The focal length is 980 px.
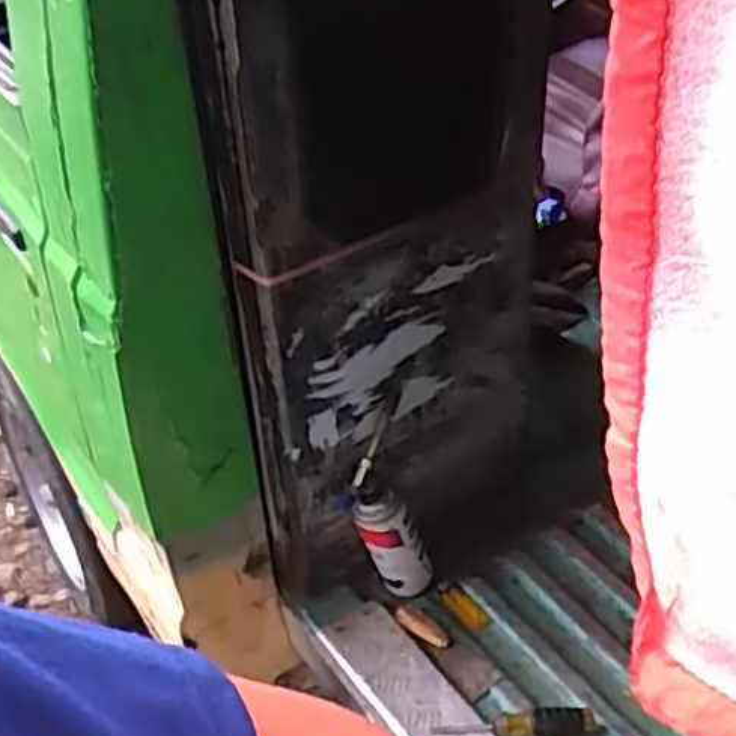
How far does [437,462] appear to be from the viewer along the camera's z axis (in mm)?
1237

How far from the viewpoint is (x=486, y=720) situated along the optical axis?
1.052m

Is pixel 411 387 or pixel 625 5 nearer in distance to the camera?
pixel 625 5

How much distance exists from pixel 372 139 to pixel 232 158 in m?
0.178

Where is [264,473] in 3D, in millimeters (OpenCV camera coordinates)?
(-113, 115, 1067)

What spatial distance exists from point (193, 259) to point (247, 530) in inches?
12.75

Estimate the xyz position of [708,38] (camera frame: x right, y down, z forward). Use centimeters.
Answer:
(12.7, -12.3, 36.7)

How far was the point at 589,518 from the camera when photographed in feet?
4.181

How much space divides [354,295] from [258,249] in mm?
129

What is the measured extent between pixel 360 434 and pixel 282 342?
6.79 inches

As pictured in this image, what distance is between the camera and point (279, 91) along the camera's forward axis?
2.902 feet

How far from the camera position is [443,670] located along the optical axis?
1099 millimetres

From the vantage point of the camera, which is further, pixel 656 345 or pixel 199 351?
pixel 199 351

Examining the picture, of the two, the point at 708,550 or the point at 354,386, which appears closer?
the point at 708,550

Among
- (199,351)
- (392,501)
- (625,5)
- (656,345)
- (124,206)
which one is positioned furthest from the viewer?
(392,501)

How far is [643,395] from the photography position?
429 mm

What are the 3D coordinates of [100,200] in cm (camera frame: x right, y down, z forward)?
(-23.5, -14.6, 88.3)

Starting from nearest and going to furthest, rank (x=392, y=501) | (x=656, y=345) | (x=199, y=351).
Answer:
(x=656, y=345) < (x=199, y=351) < (x=392, y=501)

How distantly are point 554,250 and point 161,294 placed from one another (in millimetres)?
669

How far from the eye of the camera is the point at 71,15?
2.835 feet

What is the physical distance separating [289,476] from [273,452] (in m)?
0.038

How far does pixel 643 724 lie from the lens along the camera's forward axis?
1.056 meters

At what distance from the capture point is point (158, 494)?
1063mm
